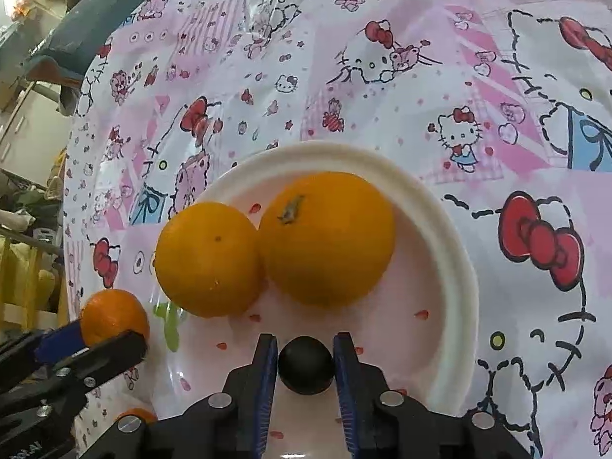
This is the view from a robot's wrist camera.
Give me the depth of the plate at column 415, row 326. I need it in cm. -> About 12.8 centimeters
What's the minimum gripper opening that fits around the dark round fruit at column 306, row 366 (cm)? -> About 2.3 centimeters
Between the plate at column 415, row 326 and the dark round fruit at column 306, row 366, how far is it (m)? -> About 0.054 meters
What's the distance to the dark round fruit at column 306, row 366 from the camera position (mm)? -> About 109 millimeters
